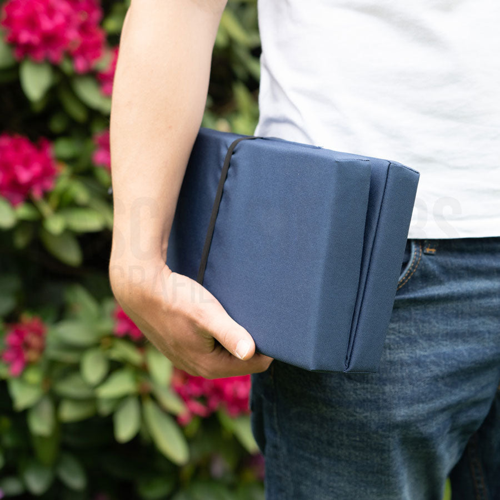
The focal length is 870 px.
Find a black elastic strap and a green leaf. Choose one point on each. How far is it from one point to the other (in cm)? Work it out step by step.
Black elastic strap: pixel (216, 206), depth ~ 81.9 cm
Green leaf: pixel (165, 433), depth ~ 139.7 cm
Gap in the image plane ~ 35.0 cm
Depth gap = 139.7 - 81.9 = 57.8 cm
Straight-line distance = sqrt(gap in the image plane**2 + depth gap**2) = sqrt(35.0**2 + 57.8**2) = 67.6 cm
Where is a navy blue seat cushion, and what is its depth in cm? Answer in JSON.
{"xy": [298, 245], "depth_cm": 72.6}
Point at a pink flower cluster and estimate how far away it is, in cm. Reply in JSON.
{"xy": [211, 394], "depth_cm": 146.0}
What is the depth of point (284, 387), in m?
0.85
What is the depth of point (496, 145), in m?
0.79
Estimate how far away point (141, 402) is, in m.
1.43
